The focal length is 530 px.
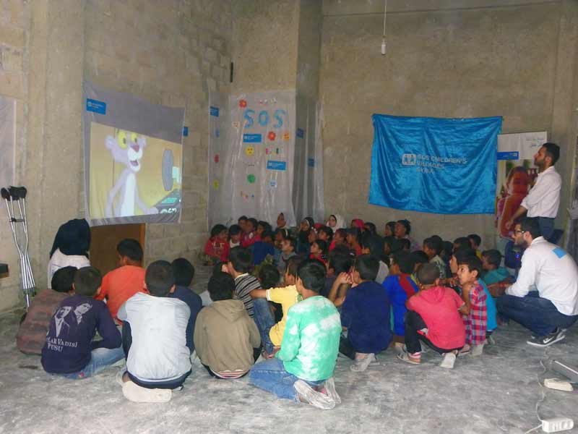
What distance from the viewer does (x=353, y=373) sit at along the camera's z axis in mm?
3227

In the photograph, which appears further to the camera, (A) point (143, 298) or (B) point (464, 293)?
(B) point (464, 293)

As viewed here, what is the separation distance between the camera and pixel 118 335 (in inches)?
113

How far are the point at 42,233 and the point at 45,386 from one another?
191cm

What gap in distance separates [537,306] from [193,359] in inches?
98.2

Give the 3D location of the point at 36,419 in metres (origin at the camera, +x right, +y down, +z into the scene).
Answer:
(-1.17, 0.94, 2.46)

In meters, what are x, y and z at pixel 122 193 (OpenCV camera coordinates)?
(-1.73, -0.24, 5.48)

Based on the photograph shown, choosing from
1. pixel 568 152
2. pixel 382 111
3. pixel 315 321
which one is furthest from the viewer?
pixel 382 111

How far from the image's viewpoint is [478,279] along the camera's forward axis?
3.82 m

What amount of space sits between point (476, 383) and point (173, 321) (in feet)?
5.94

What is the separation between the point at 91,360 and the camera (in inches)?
117

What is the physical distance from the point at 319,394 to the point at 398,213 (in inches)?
215

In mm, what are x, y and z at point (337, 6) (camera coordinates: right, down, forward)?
(731, -3195, 8047)

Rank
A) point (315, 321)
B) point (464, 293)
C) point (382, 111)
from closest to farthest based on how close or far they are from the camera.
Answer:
point (315, 321) → point (464, 293) → point (382, 111)

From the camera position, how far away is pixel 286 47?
7.37 m

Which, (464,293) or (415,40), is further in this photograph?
(415,40)

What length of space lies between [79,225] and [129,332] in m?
1.63

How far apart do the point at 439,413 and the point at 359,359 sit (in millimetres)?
716

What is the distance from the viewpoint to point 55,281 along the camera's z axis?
3201mm

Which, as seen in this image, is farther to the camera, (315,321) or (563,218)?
(563,218)

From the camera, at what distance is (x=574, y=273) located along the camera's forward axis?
3816 millimetres

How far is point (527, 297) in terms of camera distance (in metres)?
3.97

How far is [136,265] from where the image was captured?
12.5 feet
